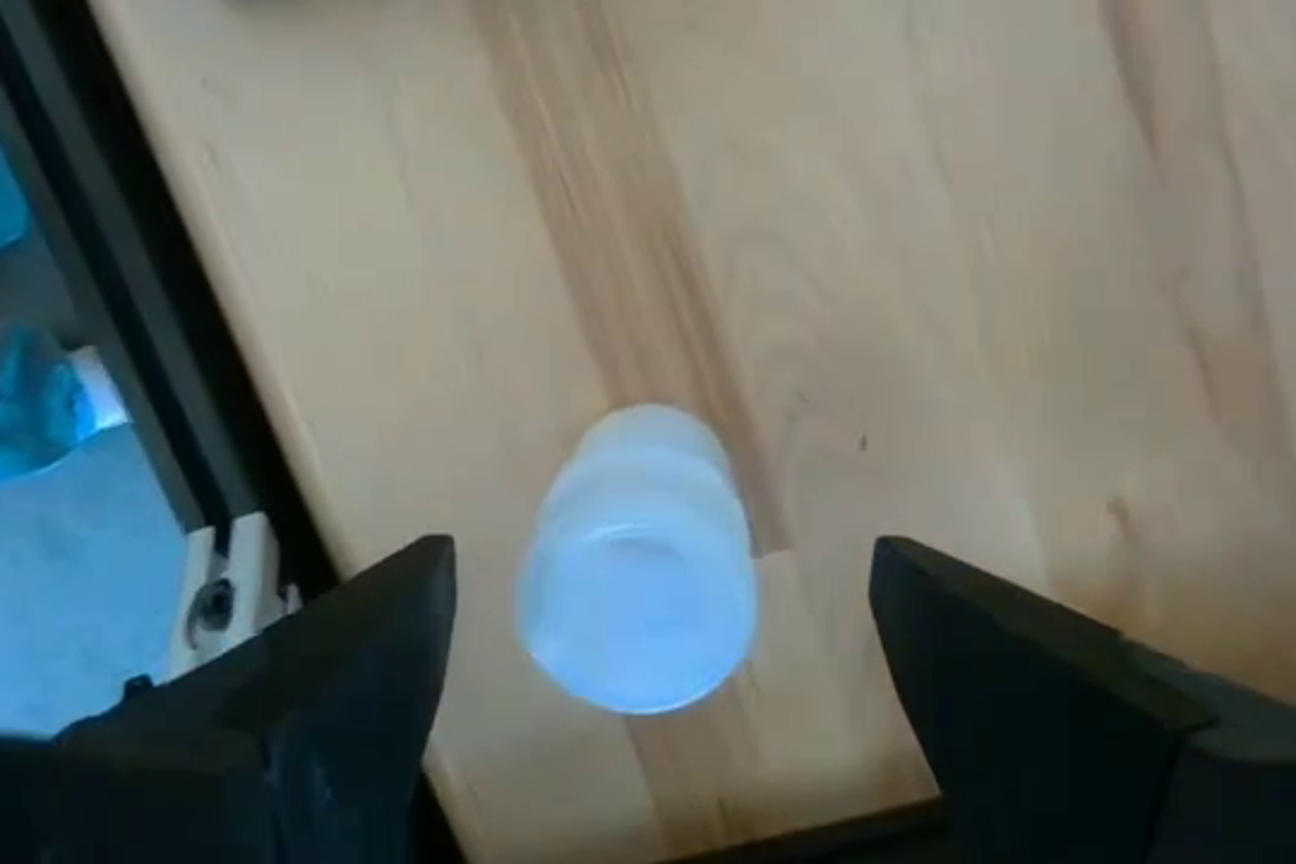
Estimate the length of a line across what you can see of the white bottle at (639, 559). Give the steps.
Actual size: about 3.0 cm
Edge pixels: (526, 559), (750, 559)
Apparent size = 750 - 526 = 224 px
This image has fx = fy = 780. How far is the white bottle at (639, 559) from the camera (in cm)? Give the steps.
Distance from the camera = focal length * actual size / apparent size = 780 * 3.0 / 224 = 10.4 cm
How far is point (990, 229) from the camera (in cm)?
14.2
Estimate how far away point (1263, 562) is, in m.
0.150
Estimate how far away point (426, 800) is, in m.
0.185
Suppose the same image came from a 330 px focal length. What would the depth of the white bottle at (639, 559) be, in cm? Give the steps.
Distance from the camera = focal length * actual size / apparent size = 330 * 3.0 / 224 = 4.4 cm
